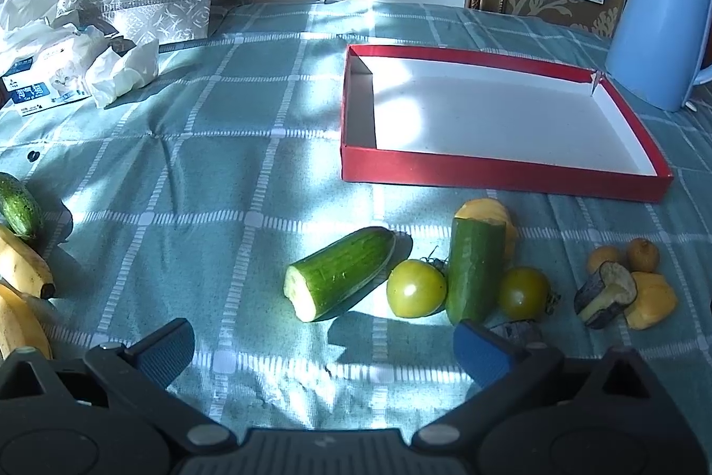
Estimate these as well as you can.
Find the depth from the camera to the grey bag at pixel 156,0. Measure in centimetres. 45.2cm
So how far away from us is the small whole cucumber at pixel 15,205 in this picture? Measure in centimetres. 26.0cm
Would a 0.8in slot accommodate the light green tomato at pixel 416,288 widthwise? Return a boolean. false
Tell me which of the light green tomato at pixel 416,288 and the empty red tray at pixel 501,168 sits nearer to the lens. the light green tomato
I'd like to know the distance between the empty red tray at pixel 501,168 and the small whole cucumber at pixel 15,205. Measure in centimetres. 39.7cm
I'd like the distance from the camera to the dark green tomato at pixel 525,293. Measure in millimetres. 205mm
